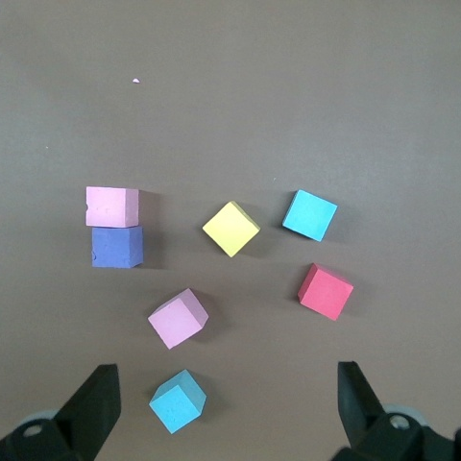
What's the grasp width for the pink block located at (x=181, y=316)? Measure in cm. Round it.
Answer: approx. 8 cm
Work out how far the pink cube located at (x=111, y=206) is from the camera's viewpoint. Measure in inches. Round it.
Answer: approx. 22 in
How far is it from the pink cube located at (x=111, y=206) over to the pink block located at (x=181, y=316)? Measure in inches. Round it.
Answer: approx. 8 in
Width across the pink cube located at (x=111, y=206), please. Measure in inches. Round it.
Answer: approx. 3 in
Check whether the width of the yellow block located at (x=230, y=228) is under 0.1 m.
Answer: yes
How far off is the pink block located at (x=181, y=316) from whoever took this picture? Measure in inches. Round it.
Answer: approx. 22 in
